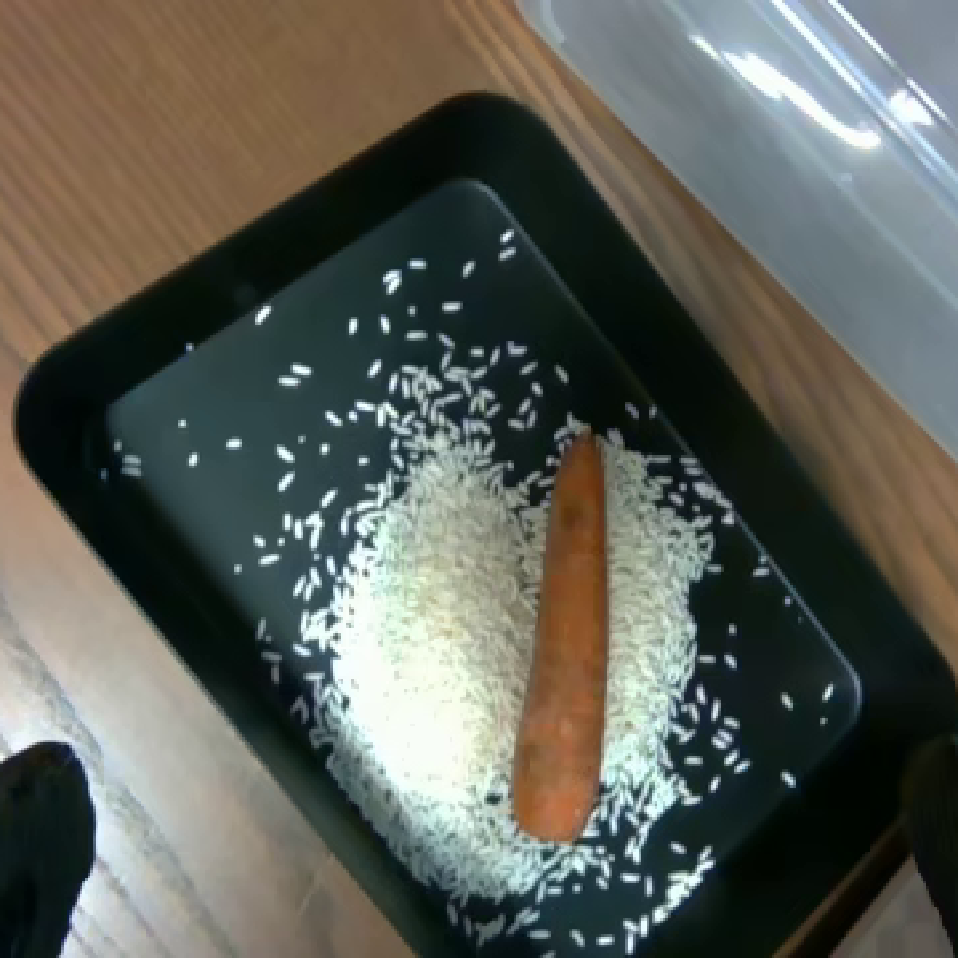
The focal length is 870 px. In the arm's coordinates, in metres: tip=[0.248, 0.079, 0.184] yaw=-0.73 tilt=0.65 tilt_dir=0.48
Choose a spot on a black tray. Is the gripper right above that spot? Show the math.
Black tray: pixel (472, 176)
Spot straight below the gripper: (339, 667)
Gap right in the image ≈ 0.041 m
Gap up in the image ≈ 0.170 m
Image right, in the arm's axes = (cos(yaw), sin(yaw)) = (cos(-0.73), sin(-0.73)) = (0.745, -0.667)
Image up, in the arm's axes = (-sin(yaw), cos(yaw)) = (0.667, 0.745)
Move = gap right · image right + gap up · image up = 0.041 · (0.745, -0.667) + 0.170 · (0.667, 0.745) = (0.144, 0.099) m
Target = tip + move = (0.248, 0.079) + (0.144, 0.099) = (0.392, 0.178) m
Distance to move = √(0.144² + 0.099²) = 0.175 m
Lined up (within 0.02 m)? 0.175 ≥ 0.02, so no
